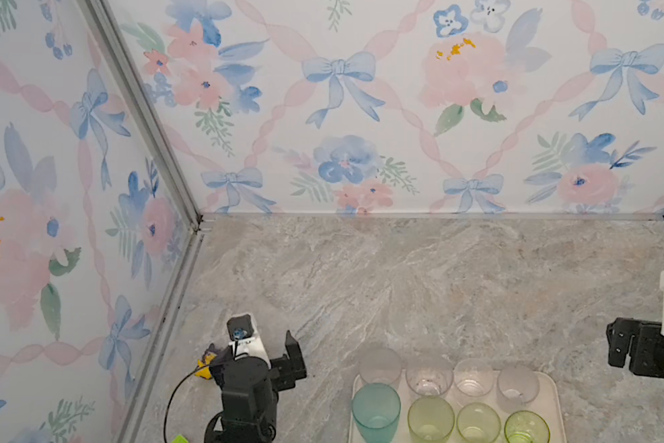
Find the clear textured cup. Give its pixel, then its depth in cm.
(383, 367), 94.7 cm
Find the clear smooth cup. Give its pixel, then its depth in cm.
(432, 375), 90.9 cm
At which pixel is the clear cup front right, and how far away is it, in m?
(553, 345), 1.021 m
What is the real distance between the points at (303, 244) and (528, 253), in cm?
53.4
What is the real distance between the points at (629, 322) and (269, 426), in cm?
49.8
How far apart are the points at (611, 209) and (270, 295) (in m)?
0.870
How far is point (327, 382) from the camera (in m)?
0.964
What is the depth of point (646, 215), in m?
1.300
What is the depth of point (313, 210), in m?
1.276
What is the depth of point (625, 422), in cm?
91.9
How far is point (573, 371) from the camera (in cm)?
98.3
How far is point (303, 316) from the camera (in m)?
1.062
